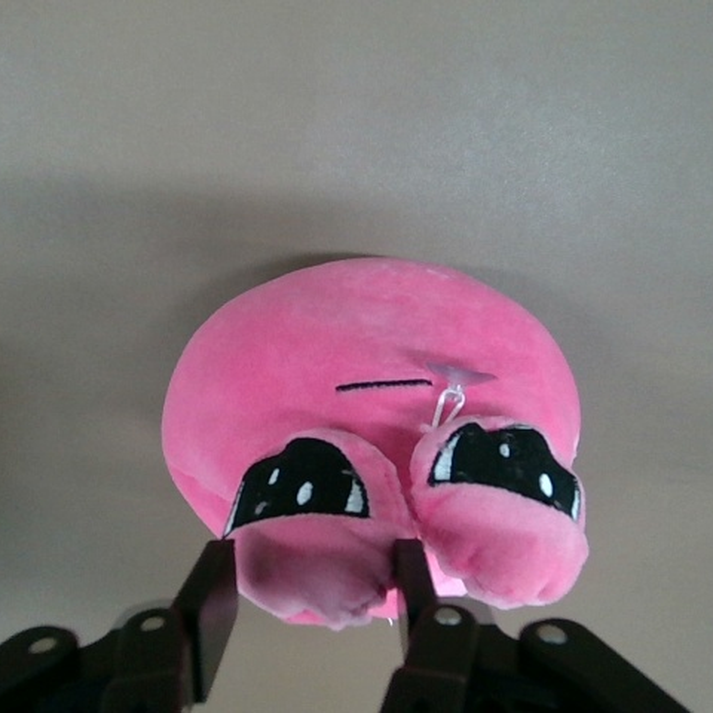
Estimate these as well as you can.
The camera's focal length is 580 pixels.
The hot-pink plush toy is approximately 171 millimeters in width.
